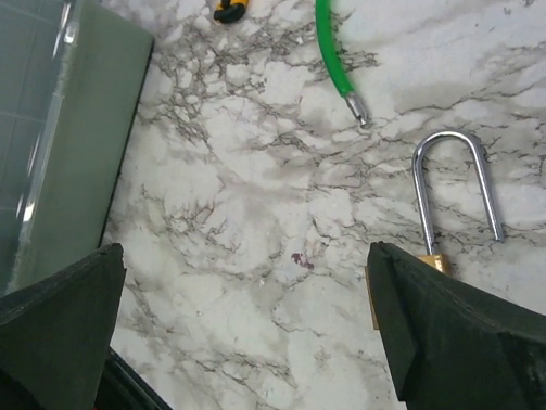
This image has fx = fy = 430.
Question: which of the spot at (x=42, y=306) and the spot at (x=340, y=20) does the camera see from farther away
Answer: the spot at (x=340, y=20)

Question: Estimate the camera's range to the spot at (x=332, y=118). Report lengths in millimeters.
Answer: 354 millimeters

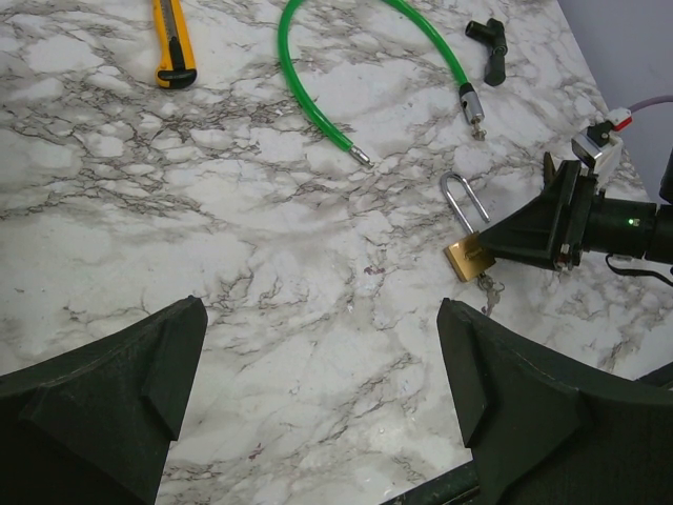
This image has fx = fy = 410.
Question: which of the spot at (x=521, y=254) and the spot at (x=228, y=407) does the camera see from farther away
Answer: the spot at (x=521, y=254)

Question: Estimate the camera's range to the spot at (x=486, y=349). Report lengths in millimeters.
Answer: 105 millimeters

